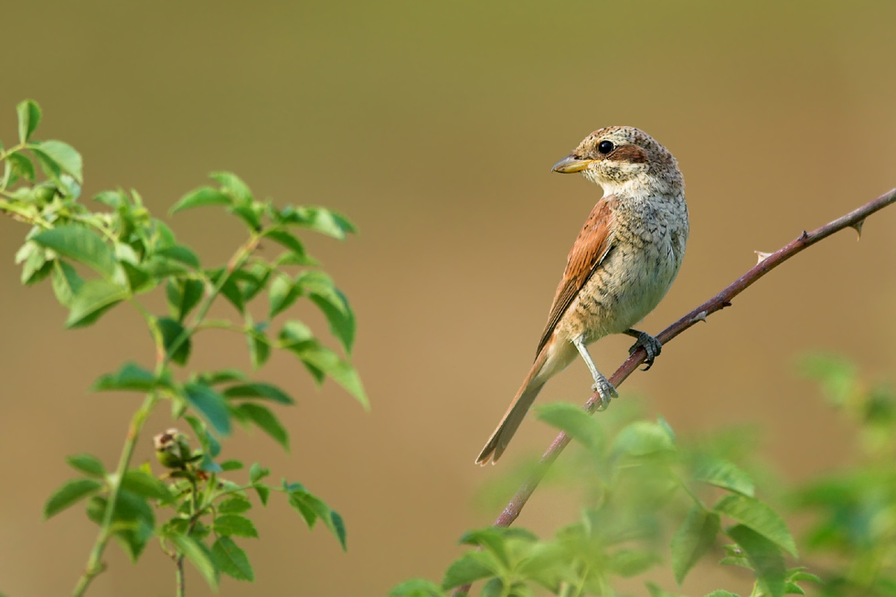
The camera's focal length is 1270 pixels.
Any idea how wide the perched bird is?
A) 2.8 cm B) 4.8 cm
B) 4.8 cm
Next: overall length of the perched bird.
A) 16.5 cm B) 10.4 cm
A) 16.5 cm
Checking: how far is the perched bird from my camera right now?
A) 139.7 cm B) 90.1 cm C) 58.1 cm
C) 58.1 cm
